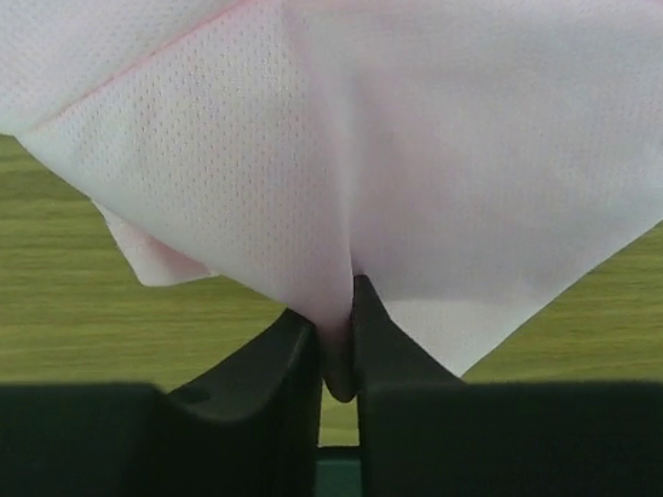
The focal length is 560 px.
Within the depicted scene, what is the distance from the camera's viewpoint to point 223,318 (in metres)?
0.162

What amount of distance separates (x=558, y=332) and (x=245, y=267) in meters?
0.093

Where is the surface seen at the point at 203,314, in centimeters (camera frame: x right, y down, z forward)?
(-3.6, 1.8, 16.1)

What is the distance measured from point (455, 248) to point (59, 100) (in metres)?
0.095

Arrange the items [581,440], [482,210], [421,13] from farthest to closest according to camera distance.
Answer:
[482,210] > [421,13] > [581,440]

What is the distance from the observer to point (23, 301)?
16.0 centimetres

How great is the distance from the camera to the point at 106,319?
0.536 ft

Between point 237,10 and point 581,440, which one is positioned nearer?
point 581,440

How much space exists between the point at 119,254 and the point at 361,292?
65mm

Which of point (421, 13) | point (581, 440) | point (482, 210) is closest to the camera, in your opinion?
point (581, 440)

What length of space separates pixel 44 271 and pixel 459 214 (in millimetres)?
109

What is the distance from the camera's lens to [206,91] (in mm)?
113

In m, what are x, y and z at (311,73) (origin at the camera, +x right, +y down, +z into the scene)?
(-0.004, -0.036, 0.112)

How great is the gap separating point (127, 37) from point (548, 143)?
3.59 inches

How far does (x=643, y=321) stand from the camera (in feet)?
0.516

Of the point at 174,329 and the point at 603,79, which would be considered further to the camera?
the point at 174,329

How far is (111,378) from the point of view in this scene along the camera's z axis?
18.0 cm

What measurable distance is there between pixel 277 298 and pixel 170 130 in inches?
1.80

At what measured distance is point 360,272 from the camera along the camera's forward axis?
14.2 centimetres

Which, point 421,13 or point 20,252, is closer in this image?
point 421,13

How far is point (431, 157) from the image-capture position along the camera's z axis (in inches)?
4.92

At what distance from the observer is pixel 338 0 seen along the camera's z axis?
0.107 meters

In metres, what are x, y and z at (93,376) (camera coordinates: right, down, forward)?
(-0.074, 0.040, 0.180)
